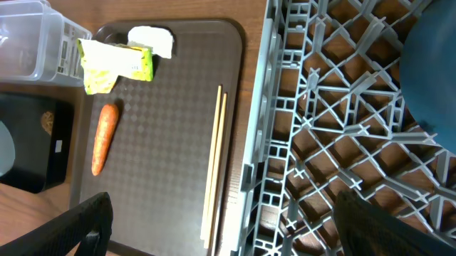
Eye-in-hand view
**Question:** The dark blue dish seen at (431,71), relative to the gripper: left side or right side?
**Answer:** Easy: right.

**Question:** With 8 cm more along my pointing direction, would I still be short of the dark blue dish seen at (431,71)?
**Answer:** Yep

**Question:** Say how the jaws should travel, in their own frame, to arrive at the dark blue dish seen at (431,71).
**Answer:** You'd move 18.7 cm to the right, 3.0 cm up and 14.1 cm forward.

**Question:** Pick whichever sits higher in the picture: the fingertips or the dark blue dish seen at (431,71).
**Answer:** In the picture, the dark blue dish seen at (431,71) appears higher than the fingertips.

